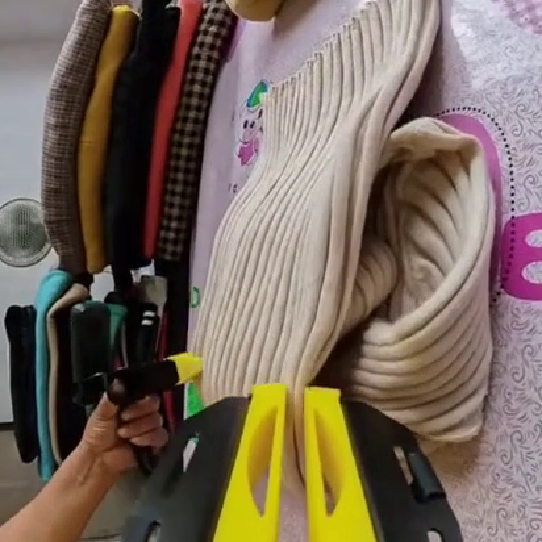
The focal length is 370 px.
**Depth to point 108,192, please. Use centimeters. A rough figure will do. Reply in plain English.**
Roughly 71 cm from the viewpoint.

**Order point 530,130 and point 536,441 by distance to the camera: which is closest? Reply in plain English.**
That would be point 536,441.

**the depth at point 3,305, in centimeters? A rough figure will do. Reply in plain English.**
Maybe 178 cm.

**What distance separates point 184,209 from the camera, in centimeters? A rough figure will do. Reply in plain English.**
It's 76 cm away.

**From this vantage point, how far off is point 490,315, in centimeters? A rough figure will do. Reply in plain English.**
Its depth is about 15 cm.

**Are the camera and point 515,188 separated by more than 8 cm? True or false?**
true

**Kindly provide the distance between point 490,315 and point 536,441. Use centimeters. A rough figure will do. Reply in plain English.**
Approximately 6 cm.

